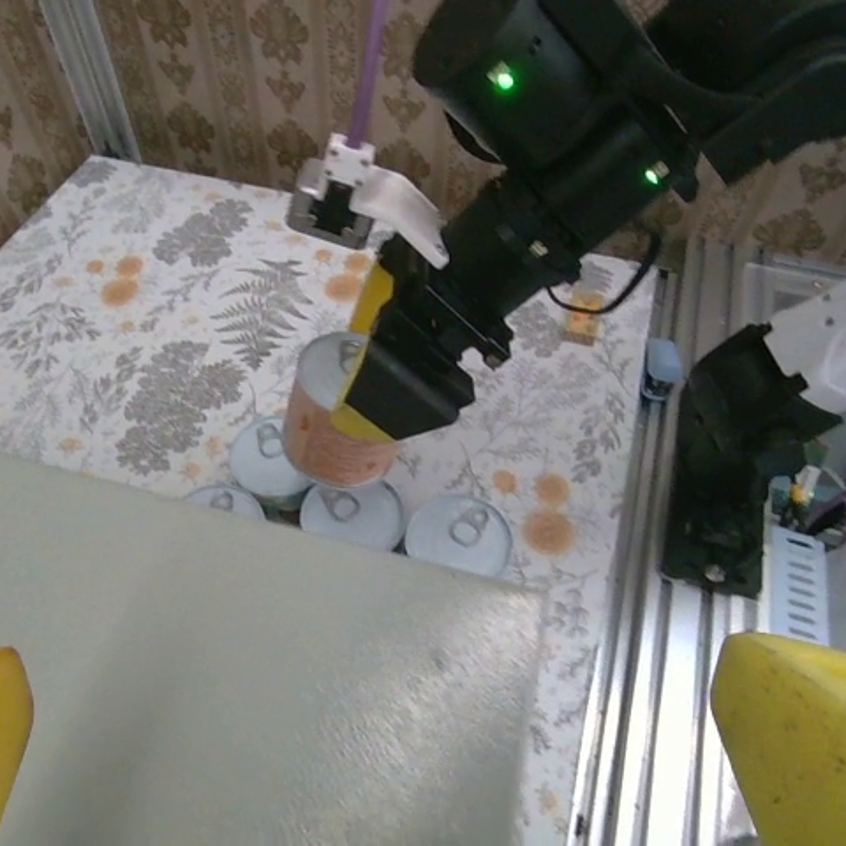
I need to center on the orange-labelled can seen at x=330, y=455. Shift left or right?
Left.
Work out how far the orange-labelled can seen at x=330, y=455 is from the camera's viewpoint.
Roughly 39.5 centimeters.
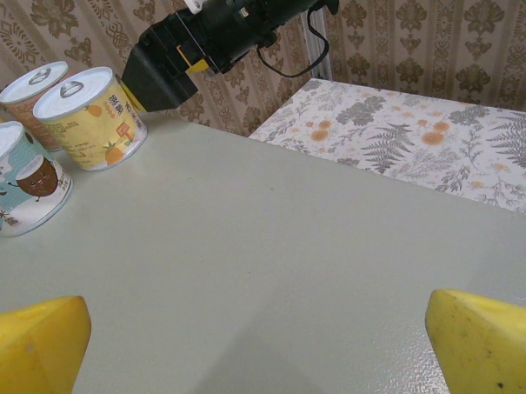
I need to center on the teal coconut can seen at x=9, y=181. Shift left or right?
Left.
Work out how far the teal coconut can seen at x=9, y=181 is from the camera's viewpoint.
Roughly 25.1 centimeters.
